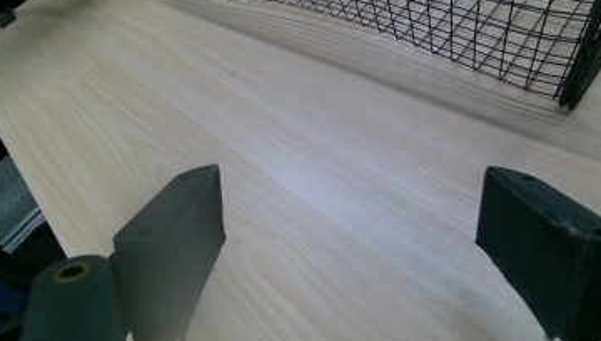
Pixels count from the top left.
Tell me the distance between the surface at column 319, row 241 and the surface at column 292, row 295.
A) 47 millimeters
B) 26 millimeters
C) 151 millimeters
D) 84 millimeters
B
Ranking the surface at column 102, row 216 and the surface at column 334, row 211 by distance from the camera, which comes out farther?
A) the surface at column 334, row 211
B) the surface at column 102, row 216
B
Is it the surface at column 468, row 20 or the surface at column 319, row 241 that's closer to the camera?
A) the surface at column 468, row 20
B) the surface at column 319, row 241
B
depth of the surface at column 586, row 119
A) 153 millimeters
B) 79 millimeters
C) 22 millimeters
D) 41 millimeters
A
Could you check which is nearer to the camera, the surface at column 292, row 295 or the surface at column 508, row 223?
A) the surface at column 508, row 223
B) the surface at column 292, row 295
A
